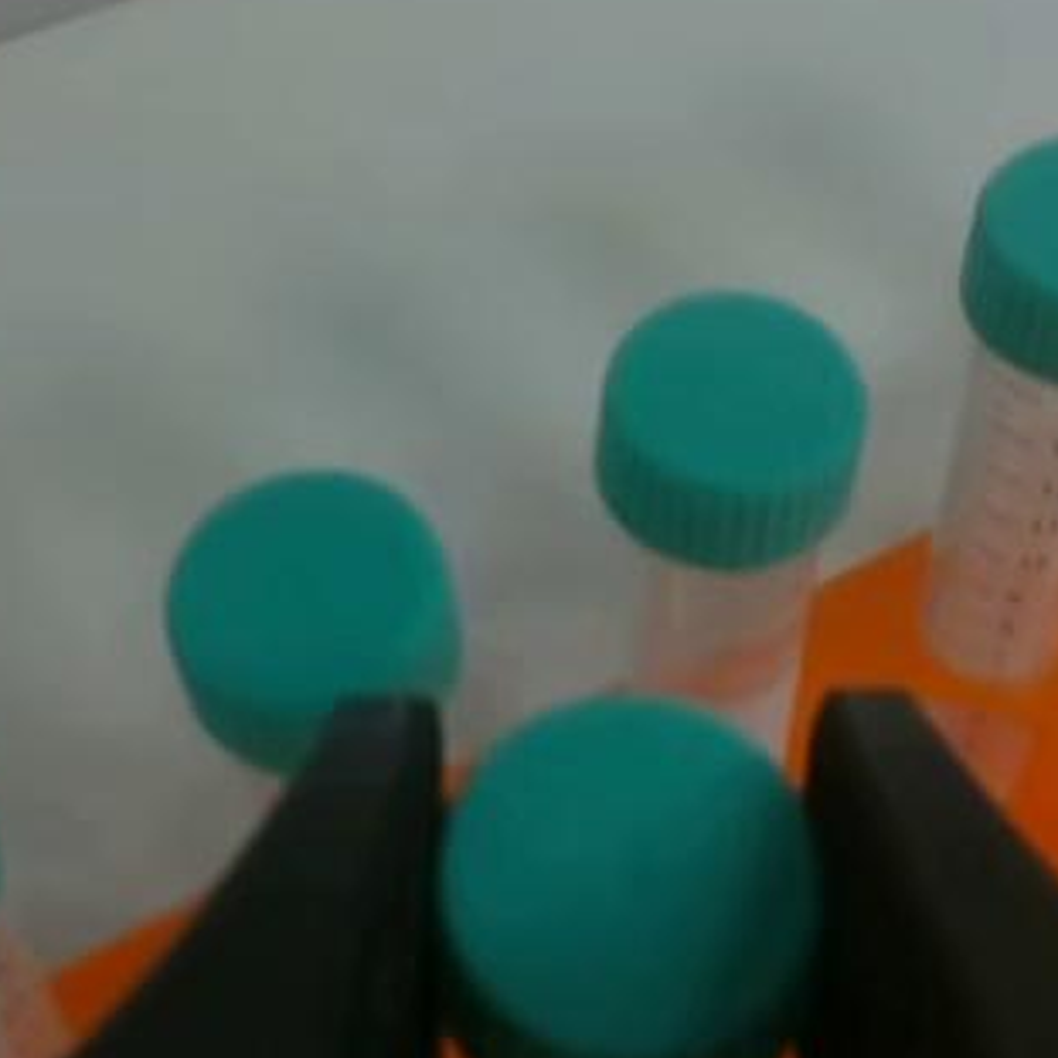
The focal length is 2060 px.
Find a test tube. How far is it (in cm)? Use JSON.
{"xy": [736, 406], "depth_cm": 15.4}
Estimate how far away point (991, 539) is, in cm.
19.4
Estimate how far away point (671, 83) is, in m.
0.356
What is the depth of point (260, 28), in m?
0.365
